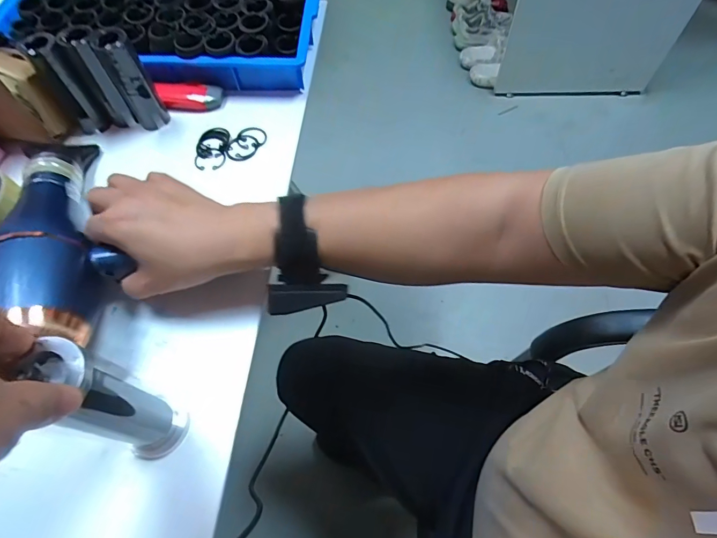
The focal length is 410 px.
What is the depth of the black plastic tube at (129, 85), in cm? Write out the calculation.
Edge pixels: (103, 32), (160, 127)
True size ≈ 12.5 cm
Size in the image = sqrt((160 - 103)^2 + (127 - 32)^2) = 111 px
Distance = focal length * true size / size in the image = 410 * 12.5 / 111 = 46.2 cm
